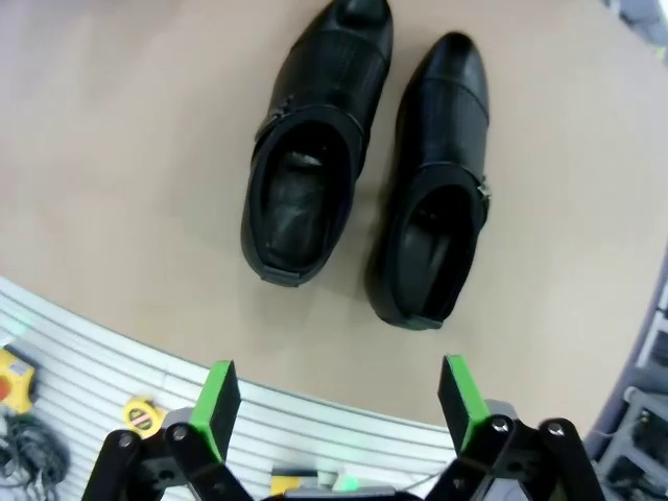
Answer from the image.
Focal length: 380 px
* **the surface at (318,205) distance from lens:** 262 millimetres
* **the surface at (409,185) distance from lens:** 260 millimetres
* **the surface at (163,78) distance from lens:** 299 millimetres
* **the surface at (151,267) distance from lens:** 325 millimetres
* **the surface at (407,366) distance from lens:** 371 millimetres
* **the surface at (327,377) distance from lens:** 363 millimetres
